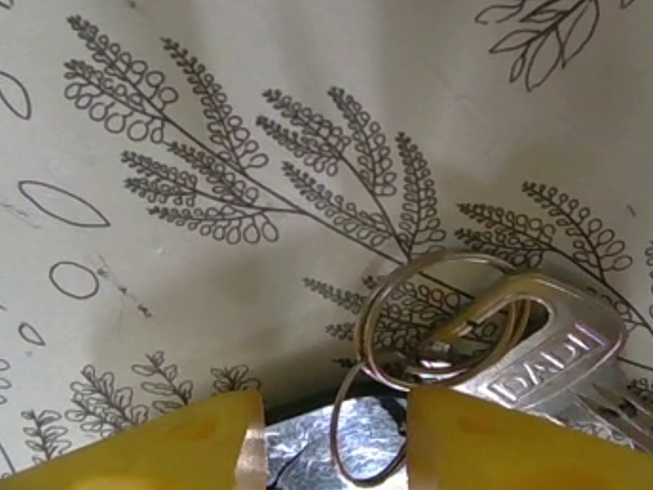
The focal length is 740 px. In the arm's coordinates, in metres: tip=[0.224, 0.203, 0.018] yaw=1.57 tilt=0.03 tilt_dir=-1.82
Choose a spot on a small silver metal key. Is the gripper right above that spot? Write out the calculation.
Small silver metal key: pixel (551, 356)
Where the gripper would land: (338, 377)
Offset right in the picture ≈ 0.028 m
Offset up in the picture ≈ 0.005 m
Picture right, in the arm's axes = (cos(yaw), sin(yaw)) = (cos(1.57), sin(1.57)) = (0.001, 1.000)
Picture up, in the arm's axes = (-sin(yaw), cos(yaw)) = (-1.000, 0.001)
Move = offset right * picture right + offset up * picture up = 0.028 * (0.001, 1.000) + 0.005 * (-1.000, 0.001) = (-0.005, 0.028) m
Target = tip + move = (0.224, 0.203) + (-0.005, 0.028) = (0.219, 0.231) m
Length of the move = sqrt((-0.005)^2 + 0.028^2) = 0.028 m
Lined up (within 0.02 m)? 0.028 >= 0.02, so no
